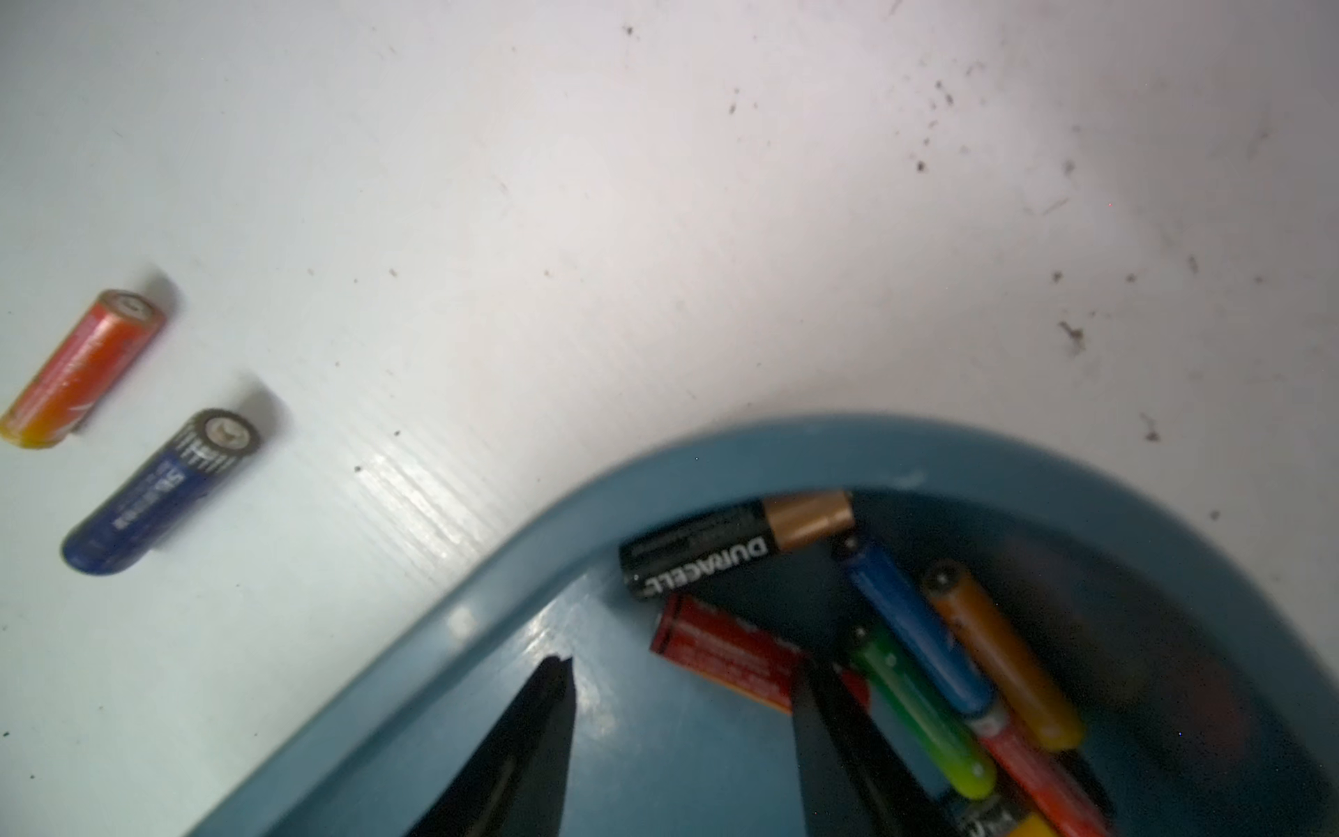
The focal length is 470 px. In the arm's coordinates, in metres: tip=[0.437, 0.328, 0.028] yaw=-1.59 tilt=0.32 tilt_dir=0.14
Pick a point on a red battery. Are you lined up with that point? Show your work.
Red battery: at (724, 649)
Going straight down, the gripper lands at: (673, 659)
Error right in the image ≈ 0.011 m
Error up in the image ≈ 0.002 m
Image right, in the arm's axes = (cos(yaw), sin(yaw)) = (cos(-1.59), sin(-1.59)) = (-0.019, -1.000)
Image up, in the arm's axes = (-sin(yaw), cos(yaw)) = (1.000, -0.019)
Move = error right × image right + error up × image up = 0.011 × (-0.019, -1.000) + 0.002 × (1.000, -0.019) = (0.002, -0.011) m
Target = tip + move = (0.437, 0.328) + (0.002, -0.011) = (0.439, 0.317) m
Distance to move = √(0.002² + (-0.011)²) = 0.011 m
Lined up (within 0.02 m)? 0.011 < 0.02, so yes
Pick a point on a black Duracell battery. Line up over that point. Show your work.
Black Duracell battery: at (733, 550)
Going straight down, the gripper lands at: (673, 659)
Error right in the image ≈ 0.013 m
Error up in the image ≈ 0.024 m
Image right, in the arm's axes = (cos(yaw), sin(yaw)) = (cos(-1.59), sin(-1.59)) = (-0.019, -1.000)
Image up, in the arm's axes = (-sin(yaw), cos(yaw)) = (1.000, -0.019)
Move = error right × image right + error up × image up = 0.013 × (-0.019, -1.000) + 0.024 × (1.000, -0.019) = (0.024, -0.013) m
Target = tip + move = (0.437, 0.328) + (0.024, -0.013) = (0.461, 0.315) m
Distance to move = √(0.024² + (-0.013)²) = 0.027 m
Lined up already (within 0.02 m)? 0.027 ≥ 0.02, so no
